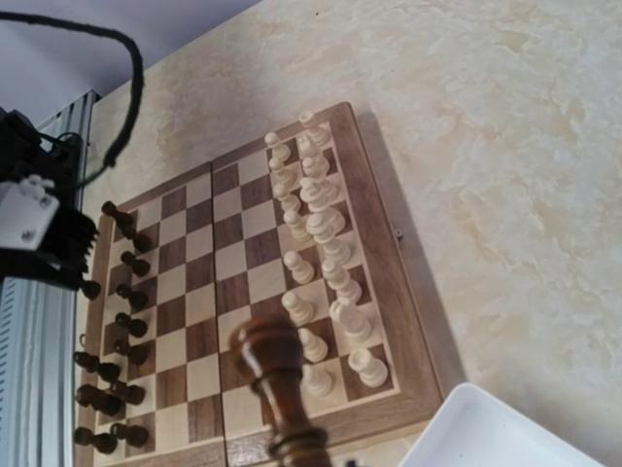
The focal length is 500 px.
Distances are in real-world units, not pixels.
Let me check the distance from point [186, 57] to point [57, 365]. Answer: 0.449m.
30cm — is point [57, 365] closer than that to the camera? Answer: No.
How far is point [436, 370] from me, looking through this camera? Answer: 0.291m.
